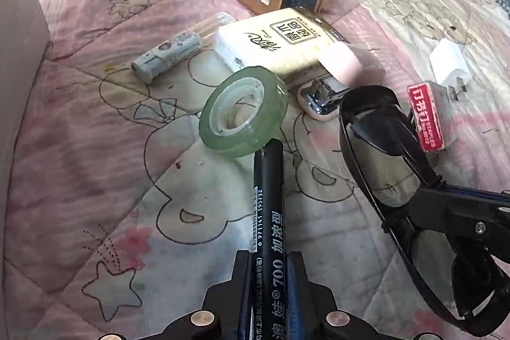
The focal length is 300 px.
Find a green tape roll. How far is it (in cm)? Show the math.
Pixel: (242, 115)
Opposite edges: (223, 154), (266, 69)
Apparent span = √((266 − 223)² + (154 − 69)²) = 95 px
Real span ≈ 4.6 cm
Distance from the camera = focal length × real span / apparent span = 300 × 4.6 / 95 = 14.5 cm
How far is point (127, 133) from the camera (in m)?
0.147
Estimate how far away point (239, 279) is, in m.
0.099
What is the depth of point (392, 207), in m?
0.154
